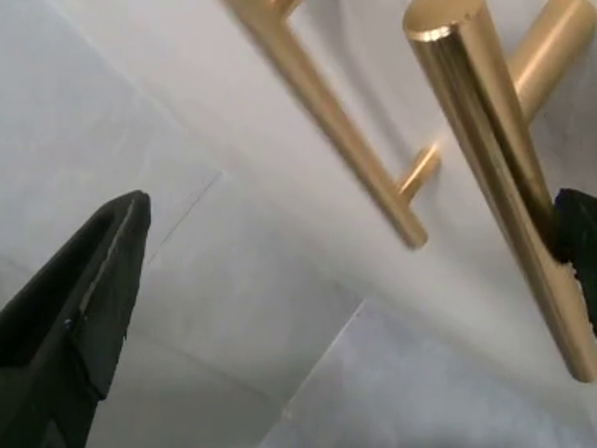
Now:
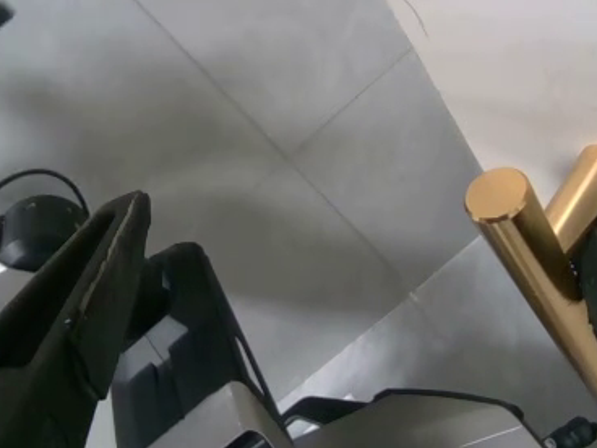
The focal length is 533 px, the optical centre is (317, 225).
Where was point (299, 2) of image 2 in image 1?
[83, 150]
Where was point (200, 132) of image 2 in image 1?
out of view
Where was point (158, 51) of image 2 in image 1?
out of view
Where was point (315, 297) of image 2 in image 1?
[178, 447]
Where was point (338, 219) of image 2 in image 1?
[183, 359]
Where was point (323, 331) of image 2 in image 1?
out of view
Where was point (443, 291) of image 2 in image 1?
[315, 401]
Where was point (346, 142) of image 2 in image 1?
[172, 279]
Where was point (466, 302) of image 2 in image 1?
[340, 409]
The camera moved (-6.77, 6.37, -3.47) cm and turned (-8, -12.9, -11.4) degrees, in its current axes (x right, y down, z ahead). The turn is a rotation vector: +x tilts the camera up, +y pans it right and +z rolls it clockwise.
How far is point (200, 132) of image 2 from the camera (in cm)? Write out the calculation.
Match in image 1: out of view, so can't triangulate
Estimated depth ≈ 63.8 cm
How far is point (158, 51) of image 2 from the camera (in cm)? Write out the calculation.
Match in image 1: out of view, so can't triangulate
Estimated depth ≈ 56.8 cm
